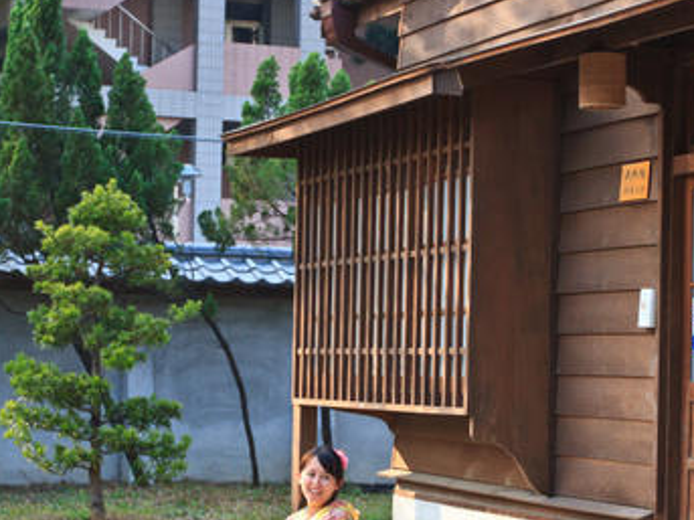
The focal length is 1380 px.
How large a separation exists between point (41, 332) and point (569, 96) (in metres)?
6.56

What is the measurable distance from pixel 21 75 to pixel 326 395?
8597 mm

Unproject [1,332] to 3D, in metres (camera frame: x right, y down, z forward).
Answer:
(-4.05, 0.85, 16.07)

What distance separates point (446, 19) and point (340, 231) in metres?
1.43

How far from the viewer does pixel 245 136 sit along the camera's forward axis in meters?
8.88

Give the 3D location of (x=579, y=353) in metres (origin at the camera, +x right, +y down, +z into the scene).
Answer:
(1.20, 0.48, 7.13)

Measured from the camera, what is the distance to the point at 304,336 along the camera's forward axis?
8.90 meters

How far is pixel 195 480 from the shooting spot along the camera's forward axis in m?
16.8

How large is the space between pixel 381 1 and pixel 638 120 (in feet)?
10.1

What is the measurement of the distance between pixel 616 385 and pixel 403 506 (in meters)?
2.16

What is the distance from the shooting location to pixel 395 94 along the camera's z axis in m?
7.13

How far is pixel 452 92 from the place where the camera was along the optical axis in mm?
6732

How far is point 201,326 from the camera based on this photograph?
16962 millimetres

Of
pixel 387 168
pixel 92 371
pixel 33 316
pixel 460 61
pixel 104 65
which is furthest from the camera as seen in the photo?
pixel 104 65

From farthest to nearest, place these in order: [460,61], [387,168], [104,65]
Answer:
[104,65] > [387,168] > [460,61]

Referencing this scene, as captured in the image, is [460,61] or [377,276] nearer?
[460,61]

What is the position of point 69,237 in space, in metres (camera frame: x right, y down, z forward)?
(-2.49, -0.20, 12.39)

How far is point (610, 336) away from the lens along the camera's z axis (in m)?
6.91

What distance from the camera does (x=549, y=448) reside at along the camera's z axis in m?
7.24

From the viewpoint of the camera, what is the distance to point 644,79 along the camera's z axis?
6576mm

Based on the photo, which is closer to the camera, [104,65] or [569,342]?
[569,342]

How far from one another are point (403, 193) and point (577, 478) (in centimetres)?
189

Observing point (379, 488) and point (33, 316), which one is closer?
point (33, 316)
